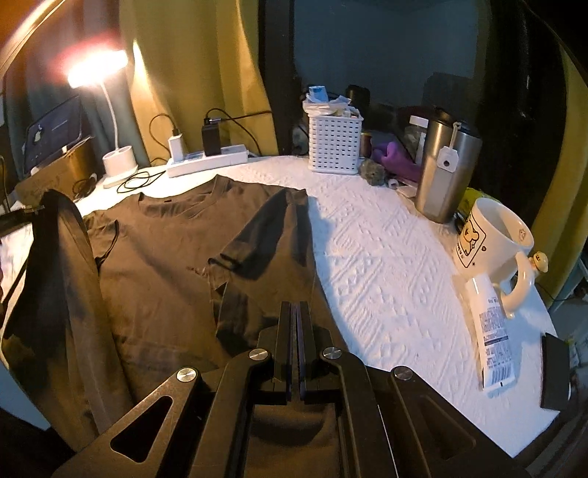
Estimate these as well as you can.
Prompt: How far away from the viewer does point column 419, row 409 sit? Report lengths in centimeters.
Response: About 4.6 cm.

Prompt: How far away from the viewer does point column 154, row 337 sit? Report lengths in centimeters.
Response: About 17.0 cm.

Prompt: How far away from the viewer does point column 255, row 103 sit? Report lengths in centimeters.
Response: About 38.6 cm.

Prompt: How far away from the viewer does point column 317, row 388 sit? Report lengths in centimeters.
Response: About 6.4 cm.

